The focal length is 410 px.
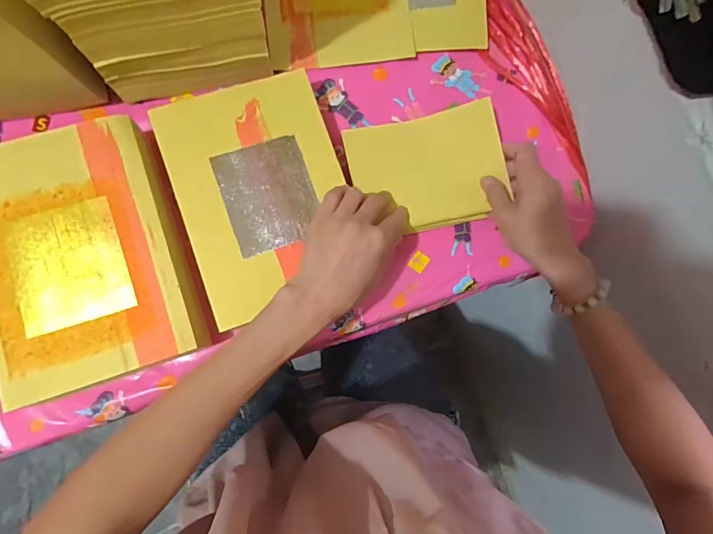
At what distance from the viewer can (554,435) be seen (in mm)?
941

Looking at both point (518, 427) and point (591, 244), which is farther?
point (518, 427)

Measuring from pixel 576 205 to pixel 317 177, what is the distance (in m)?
0.305

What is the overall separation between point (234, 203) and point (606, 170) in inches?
15.75

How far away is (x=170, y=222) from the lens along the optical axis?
1.284 feet

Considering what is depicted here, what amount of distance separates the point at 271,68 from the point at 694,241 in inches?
18.20

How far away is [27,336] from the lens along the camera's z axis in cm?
36.2

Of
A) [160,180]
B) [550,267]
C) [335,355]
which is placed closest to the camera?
[550,267]

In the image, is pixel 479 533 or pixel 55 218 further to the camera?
pixel 55 218

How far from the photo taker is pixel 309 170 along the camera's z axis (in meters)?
0.413

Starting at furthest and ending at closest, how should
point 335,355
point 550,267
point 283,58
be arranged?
1. point 335,355
2. point 283,58
3. point 550,267

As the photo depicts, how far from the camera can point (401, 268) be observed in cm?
44.3

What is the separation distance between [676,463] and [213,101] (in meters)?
0.518

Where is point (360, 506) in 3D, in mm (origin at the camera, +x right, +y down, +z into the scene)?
(3, 170, 290)

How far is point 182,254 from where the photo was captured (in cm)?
38.9

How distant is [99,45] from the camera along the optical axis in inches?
14.04

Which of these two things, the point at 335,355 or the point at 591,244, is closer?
the point at 591,244

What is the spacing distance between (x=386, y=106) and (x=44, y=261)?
0.369 meters

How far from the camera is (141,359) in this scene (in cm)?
36.8

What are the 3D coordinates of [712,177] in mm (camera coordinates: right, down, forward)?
(307, -77, 343)

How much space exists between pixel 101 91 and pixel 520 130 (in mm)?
447

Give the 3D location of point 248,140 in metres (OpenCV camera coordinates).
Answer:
(-0.107, -0.126, 0.410)

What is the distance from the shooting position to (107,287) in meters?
0.375
